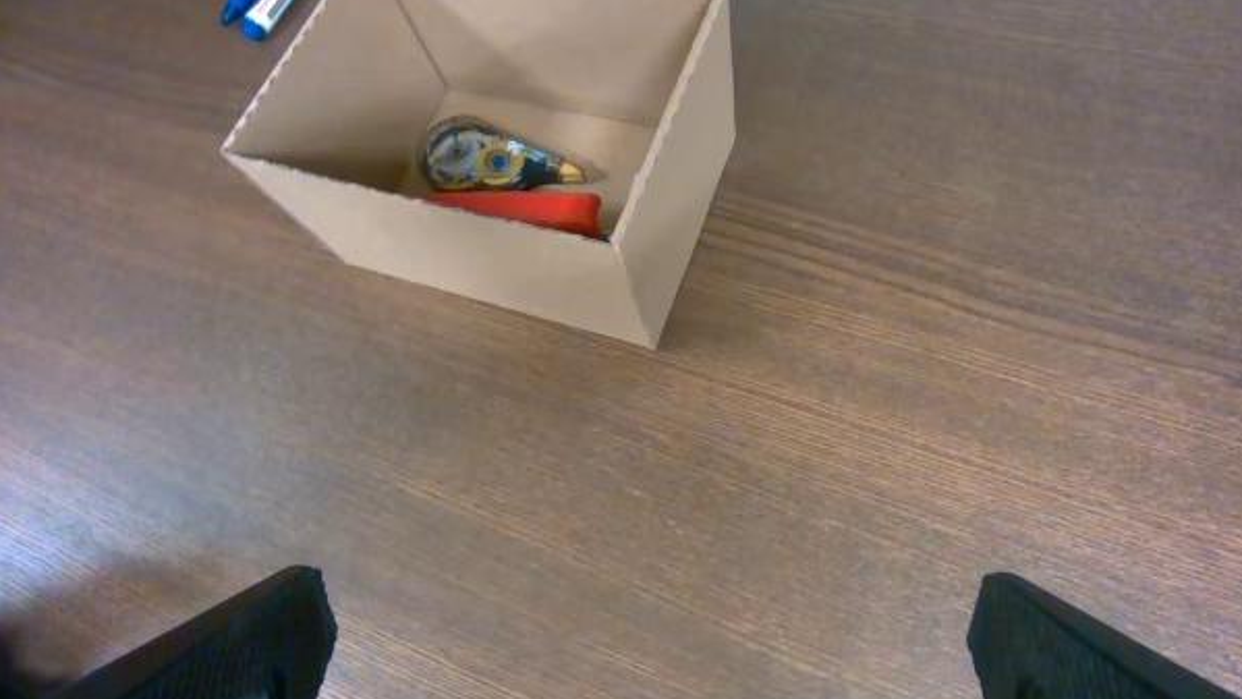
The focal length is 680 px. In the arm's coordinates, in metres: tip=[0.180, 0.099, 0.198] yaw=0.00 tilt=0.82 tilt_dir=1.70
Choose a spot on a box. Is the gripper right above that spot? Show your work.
Box: pixel (587, 65)
Where the gripper would land: (721, 617)
Offset right in the picture: about -0.061 m
Offset up in the picture: about 0.274 m
Picture right, in the arm's axes = (cos(yaw), sin(yaw)) = (cos(0.00), sin(0.00)) = (1.000, 0.000)
Picture up, in the arm's axes = (-sin(yaw), cos(yaw)) = (0.000, 1.000)
Move = offset right * picture right + offset up * picture up = -0.061 * (1.000, 0.000) + 0.274 * (0.000, 1.000) = (-0.061, 0.274) m
Goal = tip + move = (0.180, 0.099) + (-0.061, 0.274) = (0.119, 0.373) m
Length of the move = sqrt((-0.061)^2 + 0.274^2) = 0.281 m
Lined up (within 0.02 m)? 0.281 >= 0.02, so no
